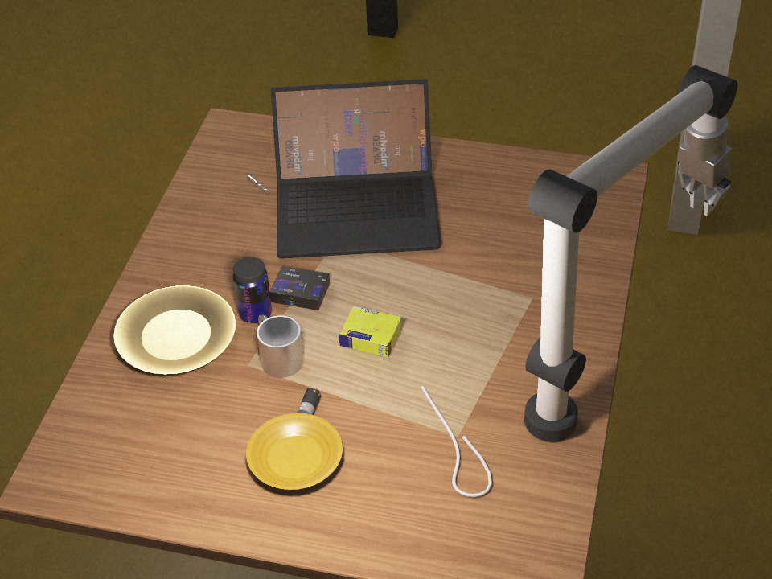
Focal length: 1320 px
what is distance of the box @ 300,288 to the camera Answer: ~2.38 m.
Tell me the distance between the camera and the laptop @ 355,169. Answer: ~2.62 m.
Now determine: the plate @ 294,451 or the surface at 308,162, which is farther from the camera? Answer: The surface at 308,162.
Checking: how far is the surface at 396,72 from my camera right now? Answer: ~4.47 m.
